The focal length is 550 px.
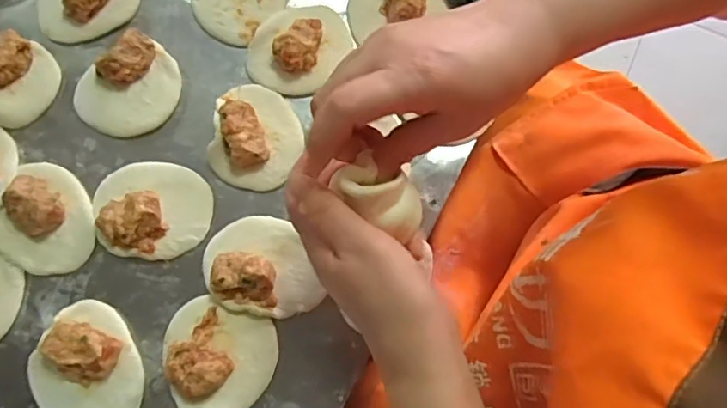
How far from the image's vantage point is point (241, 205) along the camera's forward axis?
1.513ft

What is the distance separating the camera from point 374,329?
283 mm

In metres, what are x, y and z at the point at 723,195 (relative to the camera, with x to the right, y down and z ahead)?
(0.167, -0.004, 0.268)

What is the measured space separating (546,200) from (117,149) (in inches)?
15.16

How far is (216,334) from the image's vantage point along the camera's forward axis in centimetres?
42.4

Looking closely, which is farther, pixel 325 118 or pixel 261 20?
pixel 261 20

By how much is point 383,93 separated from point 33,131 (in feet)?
1.162

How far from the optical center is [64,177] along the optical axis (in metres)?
0.450

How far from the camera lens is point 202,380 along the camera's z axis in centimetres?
39.7

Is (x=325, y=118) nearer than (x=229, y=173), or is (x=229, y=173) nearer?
(x=325, y=118)

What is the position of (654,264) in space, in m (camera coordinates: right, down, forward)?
(0.138, 0.029, 0.273)

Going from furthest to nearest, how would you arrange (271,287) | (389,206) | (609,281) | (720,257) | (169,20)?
(169,20) > (271,287) > (389,206) > (609,281) > (720,257)

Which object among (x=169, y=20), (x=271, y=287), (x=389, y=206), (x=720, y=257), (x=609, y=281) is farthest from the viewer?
(x=169, y=20)

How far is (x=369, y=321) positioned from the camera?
28.3cm

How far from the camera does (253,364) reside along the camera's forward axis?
0.421m

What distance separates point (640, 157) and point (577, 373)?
30.5 centimetres

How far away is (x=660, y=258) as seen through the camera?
273 millimetres

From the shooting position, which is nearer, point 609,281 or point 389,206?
point 609,281

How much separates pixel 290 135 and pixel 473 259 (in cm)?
20.2

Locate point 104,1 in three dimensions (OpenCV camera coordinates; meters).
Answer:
(-0.234, -0.183, 0.482)

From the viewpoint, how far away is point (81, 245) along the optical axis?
43.3 centimetres

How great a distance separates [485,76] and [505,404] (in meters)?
0.206

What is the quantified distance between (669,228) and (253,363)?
0.296m
